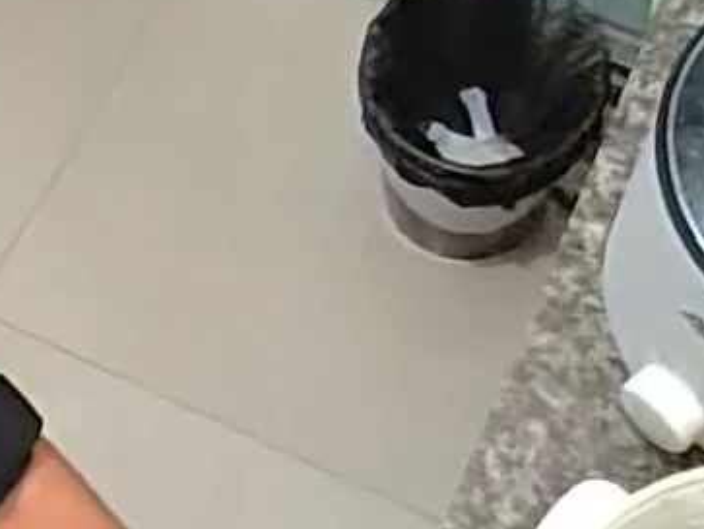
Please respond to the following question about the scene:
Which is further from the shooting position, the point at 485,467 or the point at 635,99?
the point at 635,99

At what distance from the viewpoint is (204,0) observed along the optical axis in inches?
66.68

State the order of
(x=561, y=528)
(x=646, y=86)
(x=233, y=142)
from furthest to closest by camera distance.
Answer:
(x=233, y=142)
(x=646, y=86)
(x=561, y=528)

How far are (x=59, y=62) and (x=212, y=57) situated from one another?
261 mm

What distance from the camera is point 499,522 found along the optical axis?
527mm

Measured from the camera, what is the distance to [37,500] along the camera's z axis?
0.364m

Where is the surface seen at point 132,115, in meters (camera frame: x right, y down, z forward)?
(-0.319, -0.218, 1.795)

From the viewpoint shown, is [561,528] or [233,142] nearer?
[561,528]

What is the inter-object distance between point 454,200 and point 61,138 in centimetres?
79.7

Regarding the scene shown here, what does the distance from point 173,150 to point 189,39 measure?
0.166 meters

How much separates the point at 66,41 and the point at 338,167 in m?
0.459

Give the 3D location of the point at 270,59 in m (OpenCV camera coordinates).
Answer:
(-0.109, -0.277, 1.666)

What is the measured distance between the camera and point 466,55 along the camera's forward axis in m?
1.302

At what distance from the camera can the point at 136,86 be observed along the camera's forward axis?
5.843ft

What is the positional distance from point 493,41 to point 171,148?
25.82 inches

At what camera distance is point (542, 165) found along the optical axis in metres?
1.217

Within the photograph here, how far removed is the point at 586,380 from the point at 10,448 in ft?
0.922

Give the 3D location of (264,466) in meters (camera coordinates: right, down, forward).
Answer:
(-0.093, 0.213, 1.325)

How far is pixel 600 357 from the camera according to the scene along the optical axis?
558mm

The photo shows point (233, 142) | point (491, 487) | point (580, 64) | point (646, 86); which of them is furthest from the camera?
point (233, 142)

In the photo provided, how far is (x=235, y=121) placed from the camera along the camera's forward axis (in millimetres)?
1733

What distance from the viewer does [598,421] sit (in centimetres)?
54.6
